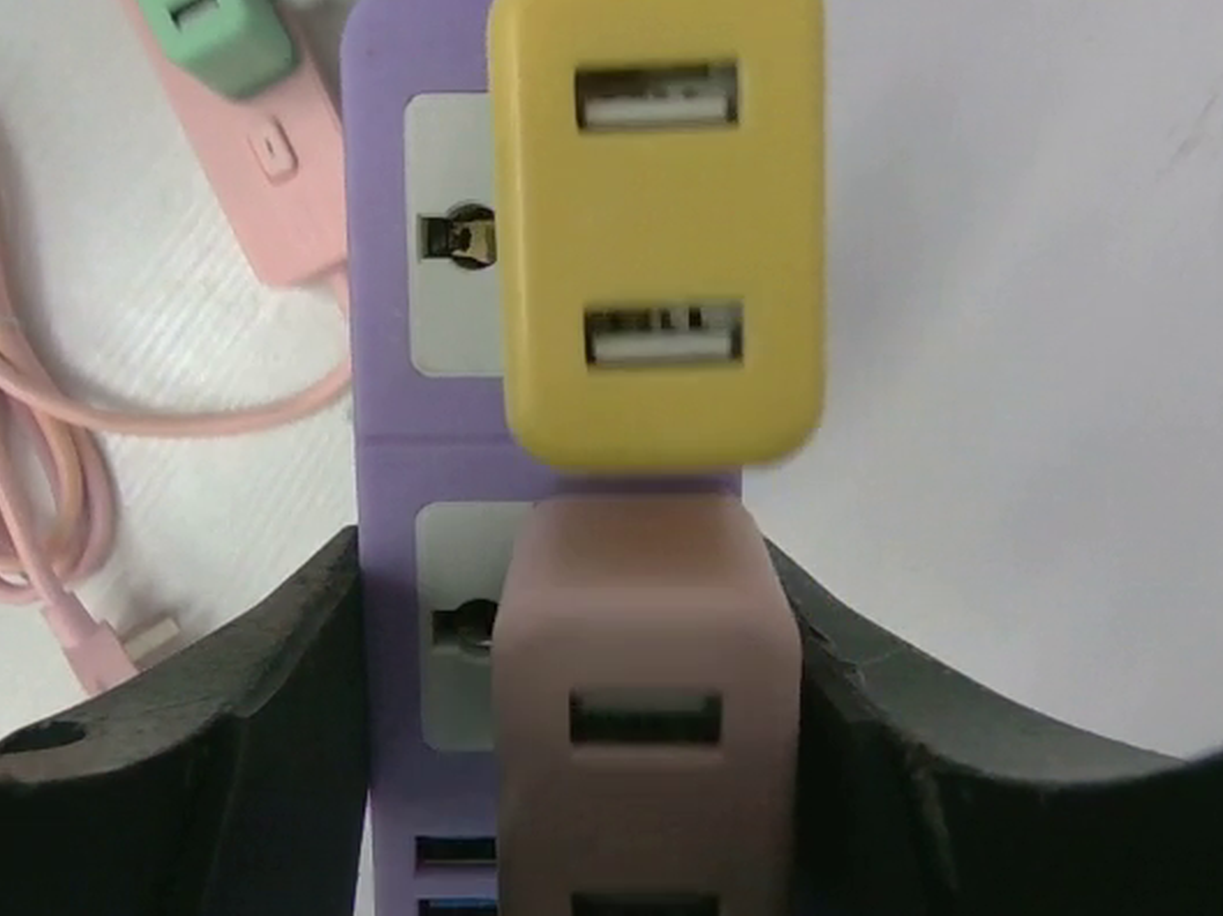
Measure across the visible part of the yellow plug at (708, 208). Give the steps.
True size ≈ 3.1 cm
Edge pixels: (497, 215), (823, 205)
Size in the image = √((823 − 497)² + (215 − 205)²) = 326 px
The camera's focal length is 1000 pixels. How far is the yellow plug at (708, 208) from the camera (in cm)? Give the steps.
Depth = focal length × true size ÷ size in the image = 1000 × 3.1 ÷ 326 = 9.5 cm
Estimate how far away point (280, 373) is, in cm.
33.3
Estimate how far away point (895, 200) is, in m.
0.32
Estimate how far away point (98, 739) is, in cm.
7.2
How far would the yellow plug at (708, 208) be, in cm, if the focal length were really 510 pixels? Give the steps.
Depth = focal length × true size ÷ size in the image = 510 × 3.1 ÷ 326 = 4.8 cm
